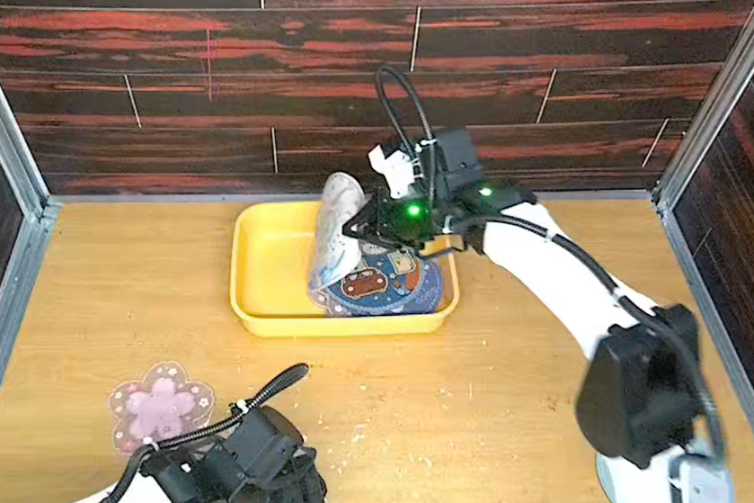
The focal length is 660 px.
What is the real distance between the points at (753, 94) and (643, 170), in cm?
22.8
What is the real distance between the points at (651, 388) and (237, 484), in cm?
38.8
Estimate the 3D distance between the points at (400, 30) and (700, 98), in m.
0.524
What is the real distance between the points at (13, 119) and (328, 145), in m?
0.538
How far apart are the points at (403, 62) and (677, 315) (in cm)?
60.0
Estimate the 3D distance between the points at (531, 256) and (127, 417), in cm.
61.7
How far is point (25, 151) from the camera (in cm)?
117.2
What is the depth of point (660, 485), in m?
0.593
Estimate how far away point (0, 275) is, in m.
1.152
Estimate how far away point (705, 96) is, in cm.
108.3
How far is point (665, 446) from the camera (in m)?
0.594
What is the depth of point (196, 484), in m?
0.598
